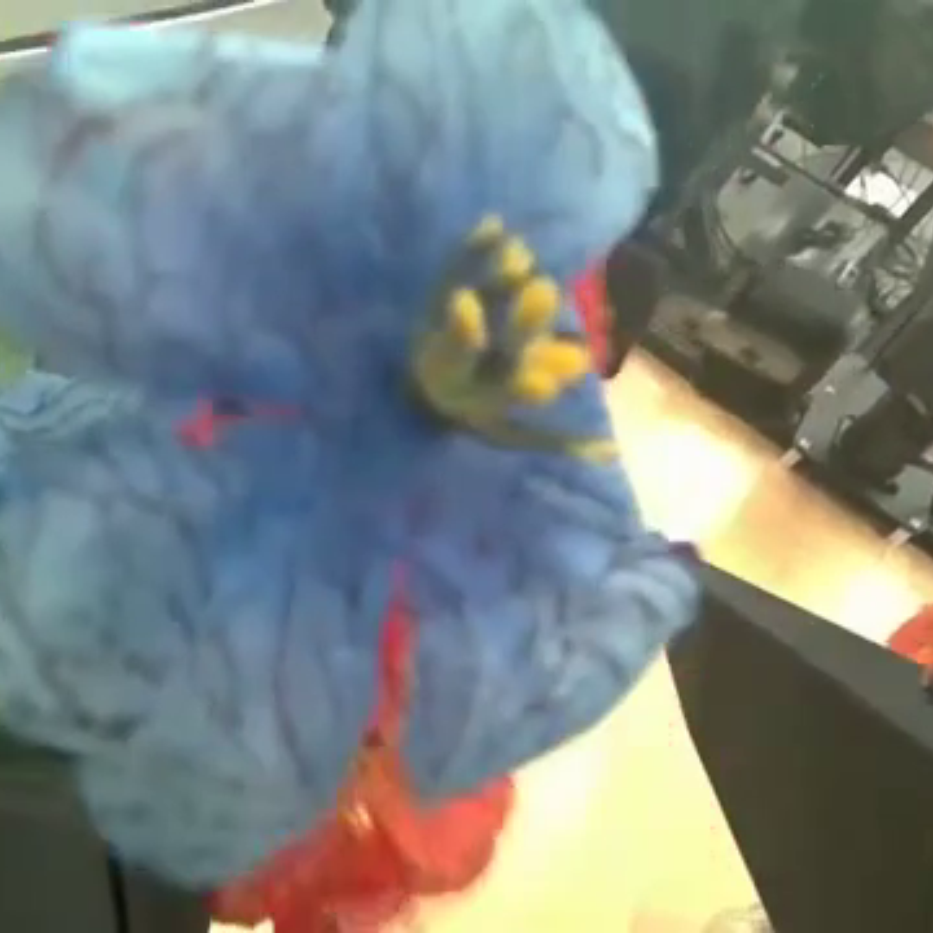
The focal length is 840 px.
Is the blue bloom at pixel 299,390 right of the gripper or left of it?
Left.
